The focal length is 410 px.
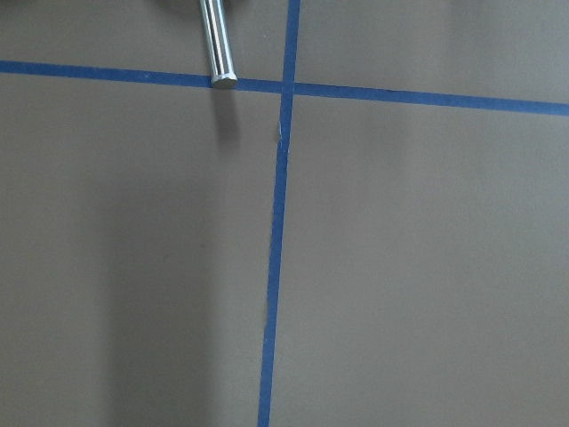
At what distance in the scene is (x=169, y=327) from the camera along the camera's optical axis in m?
0.35

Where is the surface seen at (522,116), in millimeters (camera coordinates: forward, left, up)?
(355, -205, 82)

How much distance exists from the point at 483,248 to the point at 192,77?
0.947ft

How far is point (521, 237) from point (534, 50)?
162mm

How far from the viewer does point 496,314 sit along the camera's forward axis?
0.36 metres

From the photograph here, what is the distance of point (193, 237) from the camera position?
0.35m

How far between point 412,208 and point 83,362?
0.31 metres

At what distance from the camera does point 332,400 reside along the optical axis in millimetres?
355

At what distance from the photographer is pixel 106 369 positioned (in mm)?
349

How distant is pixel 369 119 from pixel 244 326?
20.7cm

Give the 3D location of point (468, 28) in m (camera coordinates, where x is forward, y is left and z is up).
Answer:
(0.352, -0.156, 0.157)

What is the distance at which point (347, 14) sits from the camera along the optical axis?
0.35 metres

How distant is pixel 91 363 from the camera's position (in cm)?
34.8

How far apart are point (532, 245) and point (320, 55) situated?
247mm

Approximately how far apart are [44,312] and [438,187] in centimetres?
35.2

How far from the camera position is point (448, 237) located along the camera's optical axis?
35.5 centimetres

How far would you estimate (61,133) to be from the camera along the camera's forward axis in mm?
344

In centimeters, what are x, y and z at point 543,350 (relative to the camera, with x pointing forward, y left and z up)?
(36.0, -22.7, -12.2)
